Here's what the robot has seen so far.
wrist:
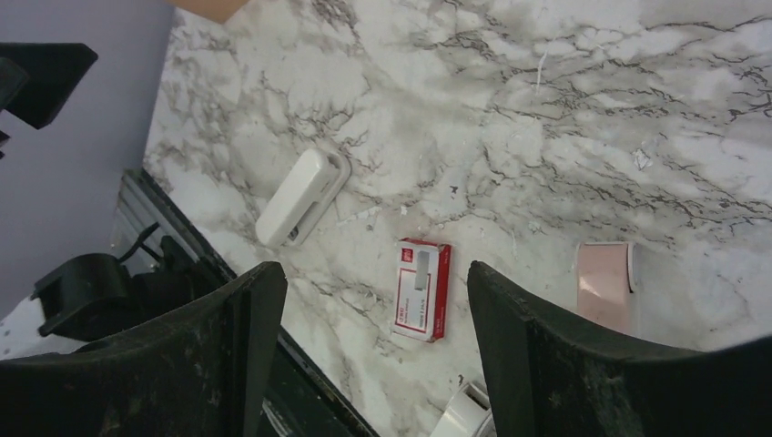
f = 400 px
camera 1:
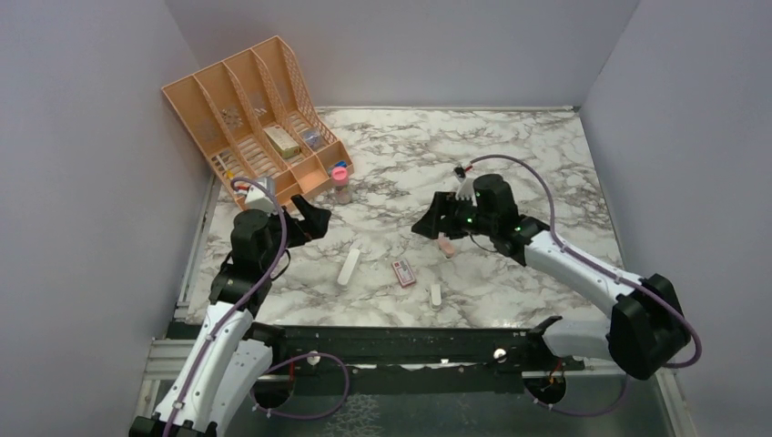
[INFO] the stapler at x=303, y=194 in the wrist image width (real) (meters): 0.047
